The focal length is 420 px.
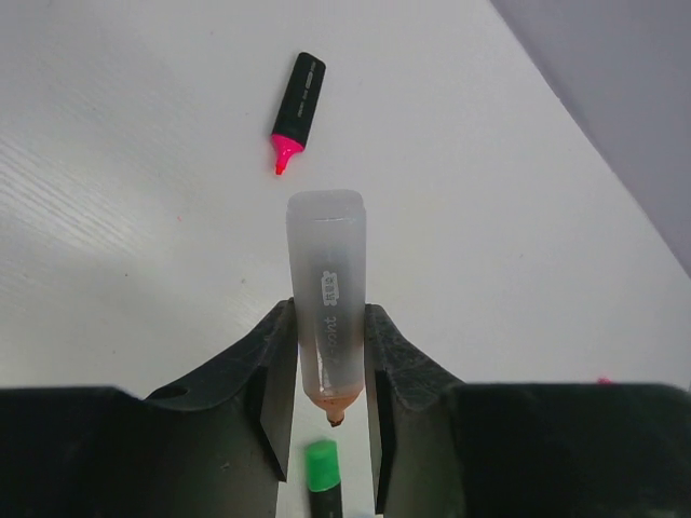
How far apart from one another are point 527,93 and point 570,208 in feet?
0.481

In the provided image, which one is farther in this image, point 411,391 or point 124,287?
point 124,287

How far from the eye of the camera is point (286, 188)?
32.5 cm

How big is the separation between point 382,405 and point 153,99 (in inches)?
11.06

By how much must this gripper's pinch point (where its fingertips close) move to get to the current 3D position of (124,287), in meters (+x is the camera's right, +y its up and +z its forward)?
(-0.138, 0.002, 0.119)

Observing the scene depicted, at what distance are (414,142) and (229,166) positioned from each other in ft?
0.568

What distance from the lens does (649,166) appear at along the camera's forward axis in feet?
1.686

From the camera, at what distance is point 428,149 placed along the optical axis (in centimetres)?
39.5

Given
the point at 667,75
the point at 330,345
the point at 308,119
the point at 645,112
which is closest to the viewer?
the point at 330,345

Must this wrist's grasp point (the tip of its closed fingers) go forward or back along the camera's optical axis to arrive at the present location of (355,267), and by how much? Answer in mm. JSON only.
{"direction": "back", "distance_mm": 19}

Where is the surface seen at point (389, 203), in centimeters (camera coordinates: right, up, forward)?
(3.6, 5.4, 37.3)

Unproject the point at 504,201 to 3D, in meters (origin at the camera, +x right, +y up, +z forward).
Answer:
(0.166, 0.068, 0.448)

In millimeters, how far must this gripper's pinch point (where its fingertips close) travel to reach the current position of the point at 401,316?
239

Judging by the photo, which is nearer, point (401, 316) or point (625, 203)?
point (401, 316)

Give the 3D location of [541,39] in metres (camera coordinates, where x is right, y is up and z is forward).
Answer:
(0.205, 0.240, 0.445)

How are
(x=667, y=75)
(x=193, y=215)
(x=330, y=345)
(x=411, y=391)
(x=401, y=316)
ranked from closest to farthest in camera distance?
(x=411, y=391) < (x=330, y=345) < (x=193, y=215) < (x=401, y=316) < (x=667, y=75)

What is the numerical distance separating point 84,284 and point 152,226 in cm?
5.4

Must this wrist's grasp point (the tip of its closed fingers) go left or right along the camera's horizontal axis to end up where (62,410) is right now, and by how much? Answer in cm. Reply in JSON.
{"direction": "left", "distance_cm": 1.7}

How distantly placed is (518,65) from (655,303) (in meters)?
0.411

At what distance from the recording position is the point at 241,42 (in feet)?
1.004

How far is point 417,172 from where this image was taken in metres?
0.388

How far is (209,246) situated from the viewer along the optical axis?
29.6 cm

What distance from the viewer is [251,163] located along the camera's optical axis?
1.019ft

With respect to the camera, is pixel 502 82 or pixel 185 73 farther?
pixel 502 82

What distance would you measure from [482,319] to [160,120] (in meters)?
0.339

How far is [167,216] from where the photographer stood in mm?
282

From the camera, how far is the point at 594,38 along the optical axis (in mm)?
416
